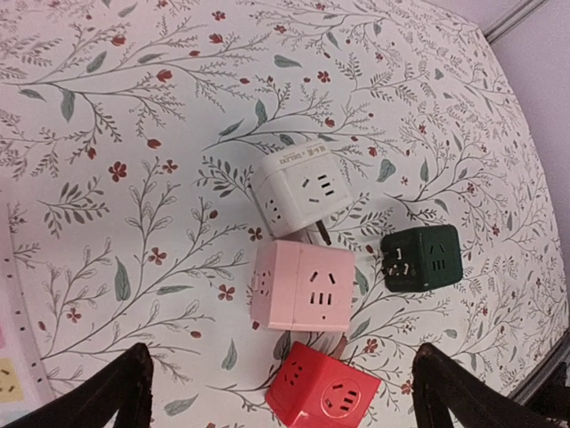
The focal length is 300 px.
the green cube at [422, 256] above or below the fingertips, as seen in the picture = above
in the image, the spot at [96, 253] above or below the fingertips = above
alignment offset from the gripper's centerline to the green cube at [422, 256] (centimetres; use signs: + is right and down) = (+12, +5)
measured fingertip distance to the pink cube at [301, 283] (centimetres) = 10
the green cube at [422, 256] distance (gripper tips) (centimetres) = 18
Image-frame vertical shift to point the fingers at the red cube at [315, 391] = down
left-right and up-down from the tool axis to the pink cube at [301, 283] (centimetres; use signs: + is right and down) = (+1, +4)
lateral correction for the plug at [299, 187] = right
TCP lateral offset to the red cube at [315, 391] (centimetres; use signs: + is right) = +2
